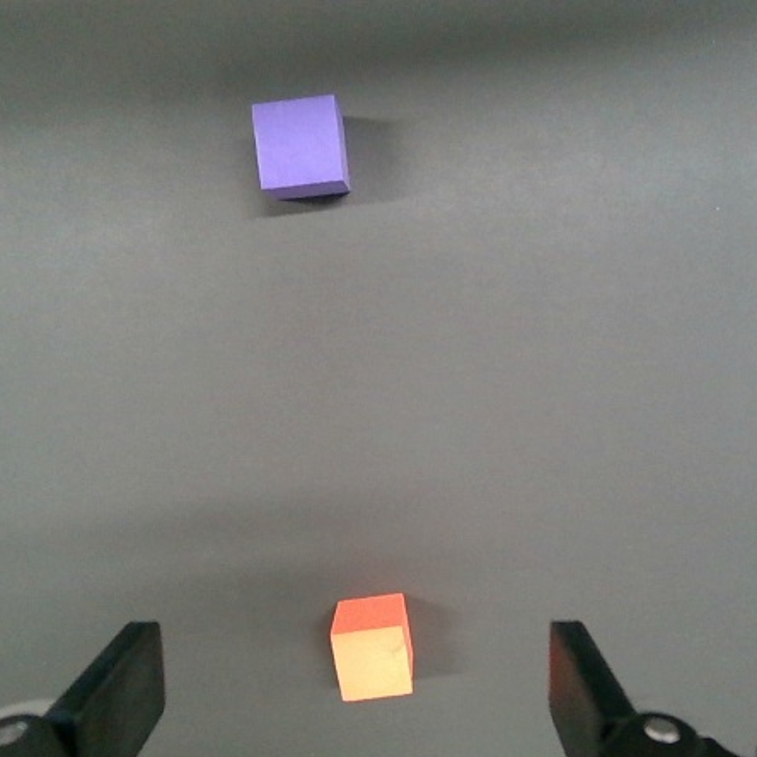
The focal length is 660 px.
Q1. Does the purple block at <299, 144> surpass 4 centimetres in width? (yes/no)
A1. yes

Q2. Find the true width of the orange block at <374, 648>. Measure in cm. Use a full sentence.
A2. The breadth of the orange block at <374, 648> is about 6.8 centimetres.

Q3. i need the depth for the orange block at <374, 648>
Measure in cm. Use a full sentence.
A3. In this image, the depth of the orange block at <374, 648> is roughly 54.3 centimetres.

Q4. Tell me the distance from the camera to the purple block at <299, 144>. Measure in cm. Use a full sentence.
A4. As far as I can tell, the purple block at <299, 144> is 47.8 centimetres from the camera.

